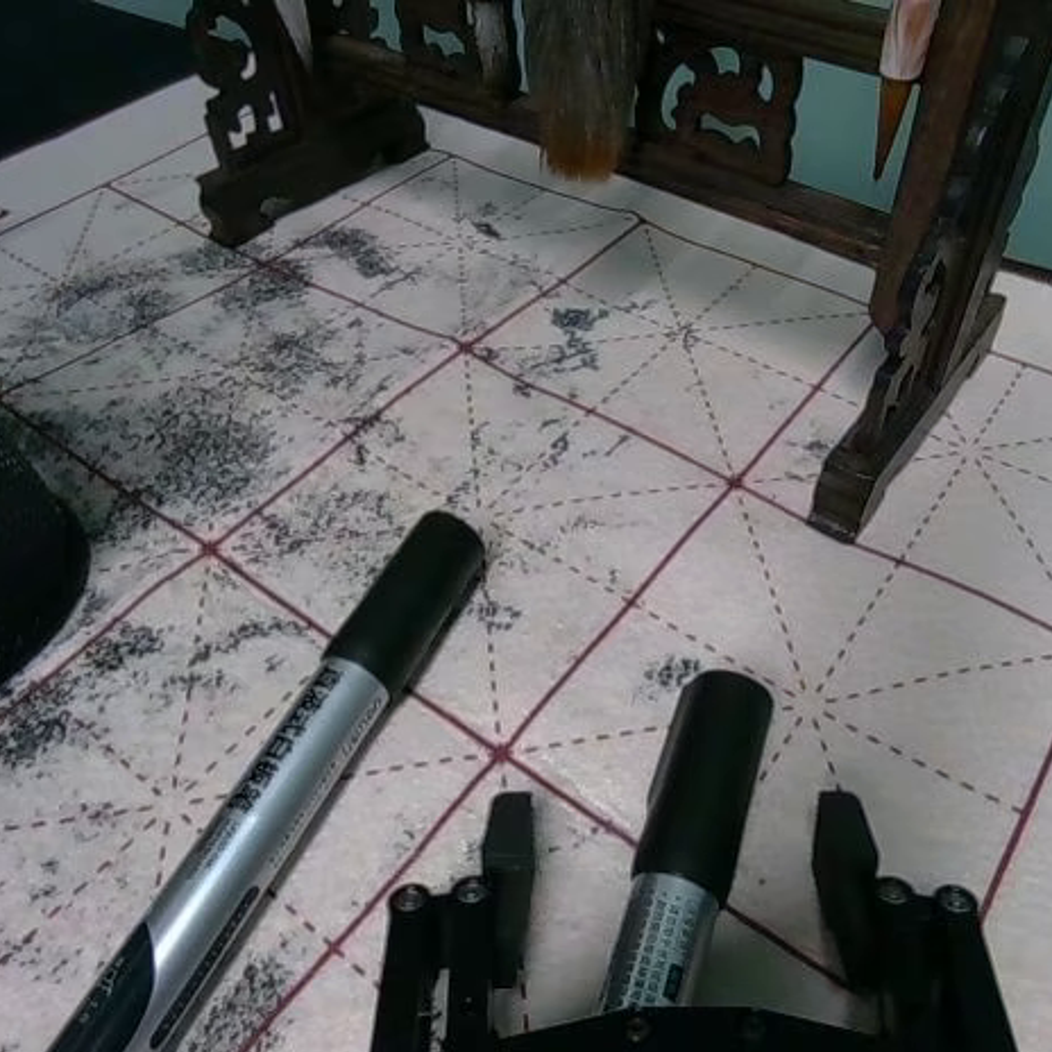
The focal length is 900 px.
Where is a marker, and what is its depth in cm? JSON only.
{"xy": [128, 1021], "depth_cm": 14.8}
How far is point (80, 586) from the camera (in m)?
0.225
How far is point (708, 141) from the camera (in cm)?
24.1
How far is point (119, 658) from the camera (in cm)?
21.1
